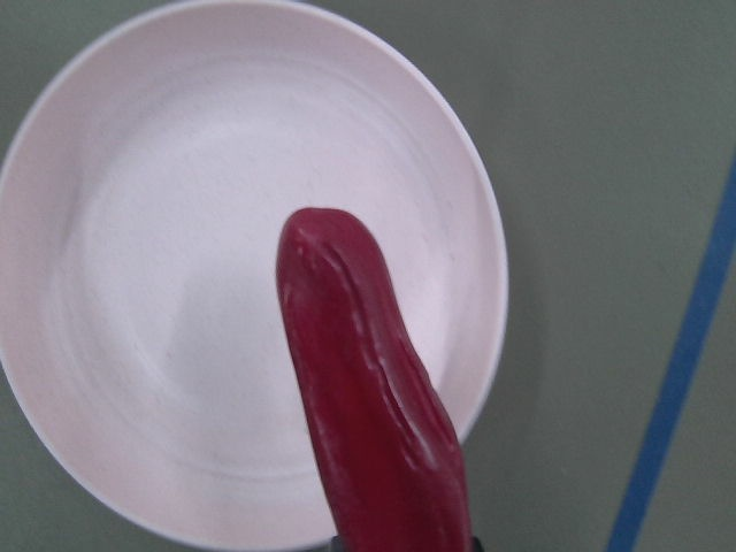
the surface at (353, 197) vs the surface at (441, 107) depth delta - 3 cm
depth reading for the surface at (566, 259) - 21 cm
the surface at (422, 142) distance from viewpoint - 20 cm
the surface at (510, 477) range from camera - 22 cm
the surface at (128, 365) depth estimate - 23 cm
